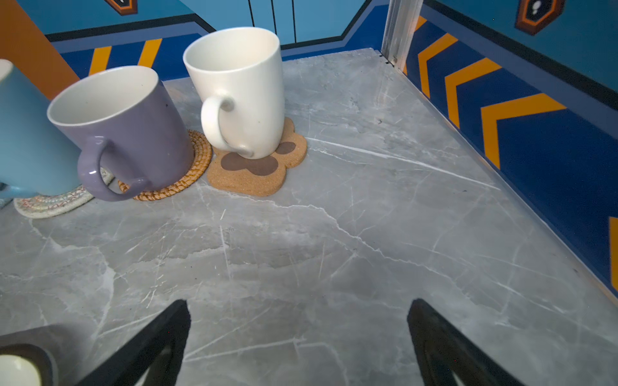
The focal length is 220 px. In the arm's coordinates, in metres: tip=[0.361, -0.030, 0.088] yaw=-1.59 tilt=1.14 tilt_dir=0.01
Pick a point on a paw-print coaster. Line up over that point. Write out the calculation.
Paw-print coaster: pixel (258, 174)
Spot straight below the gripper: (306, 334)
Offset right in the picture ~ -0.049 m
Offset up in the picture ~ 0.139 m
Picture right, in the arm's axes = (cos(yaw), sin(yaw)) = (cos(-1.59), sin(-1.59)) = (-0.019, -1.000)
Picture up, in the arm's axes = (-sin(yaw), cos(yaw)) = (1.000, -0.019)
Move = offset right * picture right + offset up * picture up = -0.049 * (-0.019, -1.000) + 0.139 * (1.000, -0.019) = (0.140, 0.046) m
Goal = tip + move = (0.361, -0.030) + (0.140, 0.046) = (0.501, 0.016) m
Distance to move = sqrt(0.140**2 + 0.046**2) = 0.147 m
Lined up before moving (within 0.02 m)? 0.147 >= 0.02, so no
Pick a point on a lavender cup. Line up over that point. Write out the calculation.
Lavender cup: pixel (127, 127)
Spot straight below the gripper: (306, 334)
Offset right in the picture ~ -0.137 m
Offset up in the picture ~ 0.126 m
Picture right, in the arm's axes = (cos(yaw), sin(yaw)) = (cos(-1.59), sin(-1.59)) = (-0.019, -1.000)
Picture up, in the arm's axes = (-sin(yaw), cos(yaw)) = (1.000, -0.019)
Move = offset right * picture right + offset up * picture up = -0.137 * (-0.019, -1.000) + 0.126 * (1.000, -0.019) = (0.129, 0.135) m
Goal = tip + move = (0.361, -0.030) + (0.129, 0.135) = (0.490, 0.105) m
Distance to move = sqrt(0.129**2 + 0.135**2) = 0.187 m
Lined up before moving (within 0.02 m)? 0.187 >= 0.02, so no
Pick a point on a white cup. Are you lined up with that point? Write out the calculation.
White cup: pixel (240, 87)
Spot straight below the gripper: (306, 334)
Offset right in the picture ~ -0.043 m
Offset up in the picture ~ 0.143 m
Picture right, in the arm's axes = (cos(yaw), sin(yaw)) = (cos(-1.59), sin(-1.59)) = (-0.019, -1.000)
Picture up, in the arm's axes = (-sin(yaw), cos(yaw)) = (1.000, -0.019)
Move = offset right * picture right + offset up * picture up = -0.043 * (-0.019, -1.000) + 0.143 * (1.000, -0.019) = (0.144, 0.040) m
Goal = tip + move = (0.361, -0.030) + (0.144, 0.040) = (0.505, 0.010) m
Distance to move = sqrt(0.144**2 + 0.040**2) = 0.149 m
Lined up (within 0.02 m)? 0.149 >= 0.02, so no
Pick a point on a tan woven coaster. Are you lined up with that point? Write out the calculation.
Tan woven coaster: pixel (197, 160)
Spot straight below the gripper: (306, 334)
Offset right in the picture ~ -0.125 m
Offset up in the picture ~ 0.167 m
Picture right, in the arm's axes = (cos(yaw), sin(yaw)) = (cos(-1.59), sin(-1.59)) = (-0.019, -1.000)
Picture up, in the arm's axes = (-sin(yaw), cos(yaw)) = (1.000, -0.019)
Move = offset right * picture right + offset up * picture up = -0.125 * (-0.019, -1.000) + 0.167 * (1.000, -0.019) = (0.169, 0.122) m
Goal = tip + move = (0.361, -0.030) + (0.169, 0.122) = (0.530, 0.092) m
Distance to move = sqrt(0.169**2 + 0.122**2) = 0.208 m
Lined up (within 0.02 m)? 0.208 >= 0.02, so no
